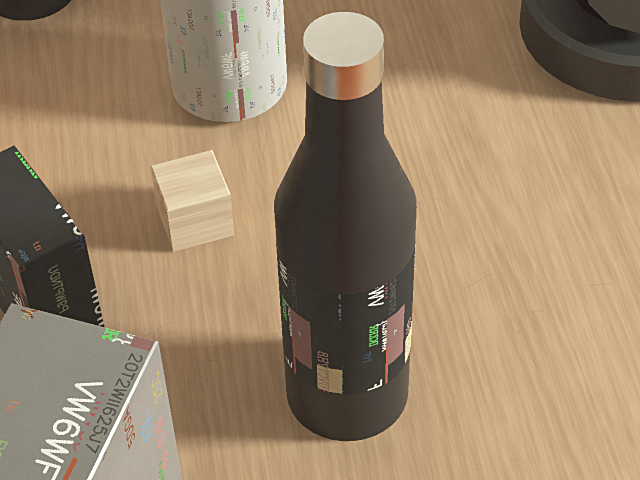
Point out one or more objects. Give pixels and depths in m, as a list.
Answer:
- box (41,248): 0.677 m
- cube (193,200): 0.766 m

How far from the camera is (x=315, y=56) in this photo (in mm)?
547

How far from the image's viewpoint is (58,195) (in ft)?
2.677

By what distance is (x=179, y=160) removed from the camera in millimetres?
784

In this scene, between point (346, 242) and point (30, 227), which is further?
point (30, 227)

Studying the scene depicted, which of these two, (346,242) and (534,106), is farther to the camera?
(534,106)

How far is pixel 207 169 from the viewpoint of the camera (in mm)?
780

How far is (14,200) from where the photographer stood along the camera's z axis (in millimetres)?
696

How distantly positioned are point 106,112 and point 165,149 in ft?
0.154

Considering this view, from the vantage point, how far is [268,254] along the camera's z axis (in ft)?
2.579

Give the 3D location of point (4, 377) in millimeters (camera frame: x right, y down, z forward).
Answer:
(-110, 48, 518)

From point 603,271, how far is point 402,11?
22.7 centimetres

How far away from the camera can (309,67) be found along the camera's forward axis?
1.816 ft

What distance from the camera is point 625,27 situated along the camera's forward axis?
2.680ft

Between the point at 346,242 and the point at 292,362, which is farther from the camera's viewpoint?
the point at 292,362

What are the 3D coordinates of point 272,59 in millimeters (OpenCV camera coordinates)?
(-26, -100, 823)

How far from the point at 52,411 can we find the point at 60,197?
0.321 meters

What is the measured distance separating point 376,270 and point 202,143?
0.250 m
